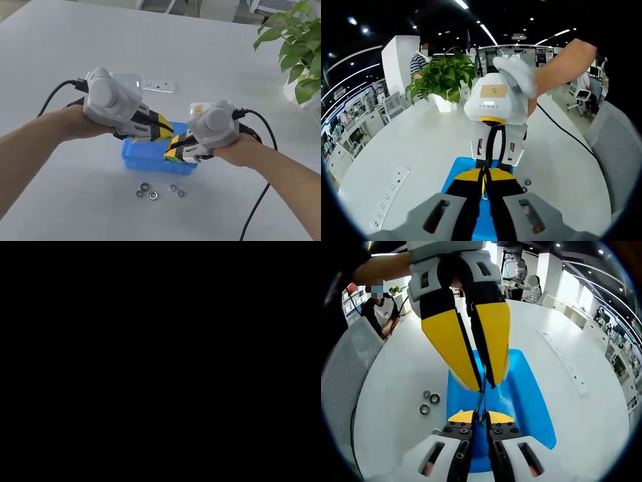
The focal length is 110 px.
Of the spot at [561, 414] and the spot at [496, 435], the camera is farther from the spot at [561, 414].
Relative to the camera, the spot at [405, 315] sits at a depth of 2346 mm.
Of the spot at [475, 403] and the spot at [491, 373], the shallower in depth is the spot at [491, 373].
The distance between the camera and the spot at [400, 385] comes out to 169 mm.
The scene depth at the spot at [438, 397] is 163 mm.
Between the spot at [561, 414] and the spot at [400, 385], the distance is 329 mm.
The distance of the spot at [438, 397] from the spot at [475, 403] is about 65 mm.
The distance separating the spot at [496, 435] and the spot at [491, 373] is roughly 45 mm.
